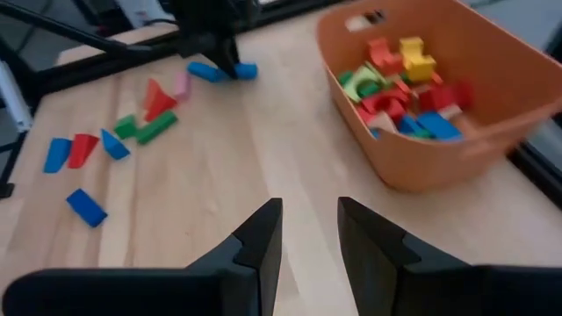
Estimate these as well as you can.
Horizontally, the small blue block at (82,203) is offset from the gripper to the left.
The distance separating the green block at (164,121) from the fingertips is forty-four centimetres.
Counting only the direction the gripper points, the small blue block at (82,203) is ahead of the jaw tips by twenty-six centimetres.
